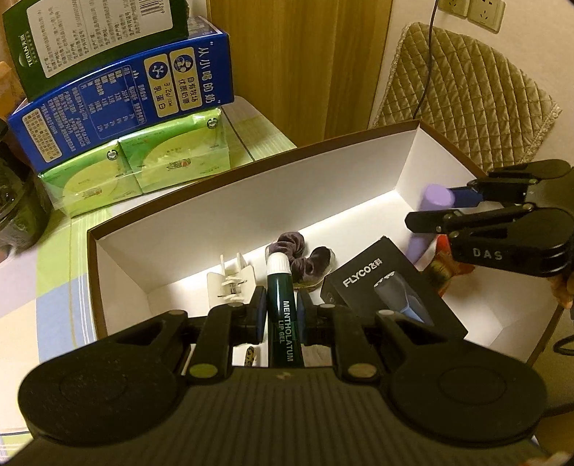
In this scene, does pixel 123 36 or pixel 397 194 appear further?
pixel 397 194

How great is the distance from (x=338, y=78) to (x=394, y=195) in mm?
433

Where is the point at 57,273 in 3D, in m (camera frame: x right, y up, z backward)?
(-0.290, -0.054, -0.250)

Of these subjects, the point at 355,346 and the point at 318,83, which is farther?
the point at 318,83

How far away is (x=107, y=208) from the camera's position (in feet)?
1.021

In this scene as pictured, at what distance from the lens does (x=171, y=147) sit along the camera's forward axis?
0.929 ft

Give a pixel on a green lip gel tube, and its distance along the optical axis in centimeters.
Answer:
[283, 316], 13.0 centimeters

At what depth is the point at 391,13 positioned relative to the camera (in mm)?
499

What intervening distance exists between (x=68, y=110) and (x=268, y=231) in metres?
0.257

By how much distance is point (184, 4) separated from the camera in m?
0.175

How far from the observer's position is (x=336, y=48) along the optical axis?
52.2 cm

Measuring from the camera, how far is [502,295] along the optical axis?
0.215 metres

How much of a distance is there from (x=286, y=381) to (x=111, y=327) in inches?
5.37

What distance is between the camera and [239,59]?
43.3 cm

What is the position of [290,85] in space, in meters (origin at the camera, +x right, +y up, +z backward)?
(0.010, 0.329, -0.545)

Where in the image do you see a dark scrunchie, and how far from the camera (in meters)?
[303,260], 0.236 meters

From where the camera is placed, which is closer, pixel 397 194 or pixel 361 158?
pixel 361 158

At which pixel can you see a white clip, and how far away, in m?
(232,280), 0.217 m

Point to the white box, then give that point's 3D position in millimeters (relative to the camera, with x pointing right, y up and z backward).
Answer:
[252,200], at (-28, 27, -221)

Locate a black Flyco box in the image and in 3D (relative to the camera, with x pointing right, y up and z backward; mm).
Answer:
(390, 291), at (86, -48, -210)

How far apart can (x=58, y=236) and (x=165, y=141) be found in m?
0.213

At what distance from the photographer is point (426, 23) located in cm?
44.0
